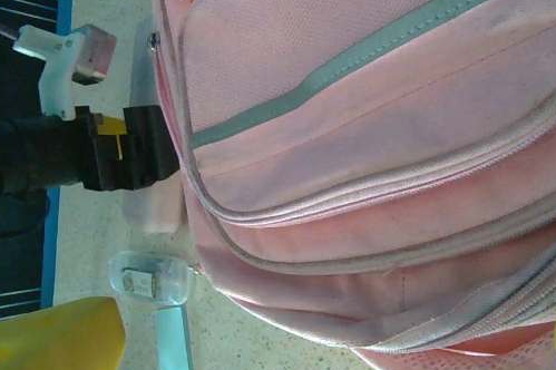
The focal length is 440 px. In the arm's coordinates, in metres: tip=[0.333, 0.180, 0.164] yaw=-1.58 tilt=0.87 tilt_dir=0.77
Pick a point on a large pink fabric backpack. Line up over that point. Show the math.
Large pink fabric backpack: at (319, 86)
Going straight down, the gripper lands at: (489, 271)
Gap right in the image ≈ -0.065 m
Gap up in the image ≈ 0.078 m
Image right, in the arm's axes = (cos(yaw), sin(yaw)) = (cos(-1.58), sin(-1.58)) = (-0.009, -1.000)
Image up, in the arm's axes = (-sin(yaw), cos(yaw)) = (1.000, -0.009)
Move = gap right * image right + gap up * image up = -0.065 * (-0.009, -1.000) + 0.078 * (1.000, -0.009) = (0.079, 0.064) m
Target = tip + move = (0.333, 0.180) + (0.079, 0.064) = (0.412, 0.244) m
Distance to move = sqrt(0.079^2 + 0.064^2) = 0.102 m
Lined up to begin with (within 0.02 m)? 0.102 >= 0.02, so no
